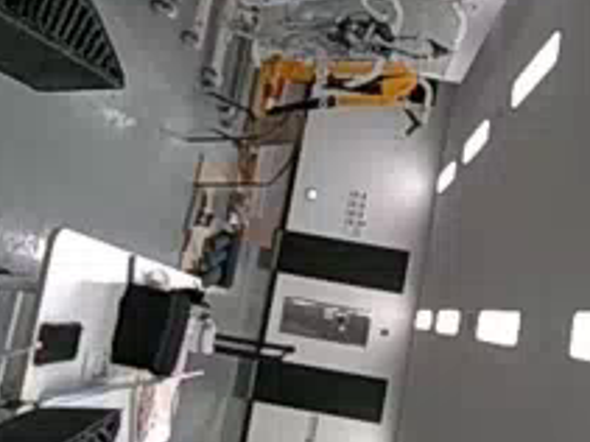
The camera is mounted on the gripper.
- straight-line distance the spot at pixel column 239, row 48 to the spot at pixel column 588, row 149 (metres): 2.91
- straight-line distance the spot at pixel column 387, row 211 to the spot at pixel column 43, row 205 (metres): 6.45
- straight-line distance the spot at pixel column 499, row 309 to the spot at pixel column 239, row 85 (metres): 2.95
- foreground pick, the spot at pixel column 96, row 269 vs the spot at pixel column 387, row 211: spot at pixel column 96, row 269
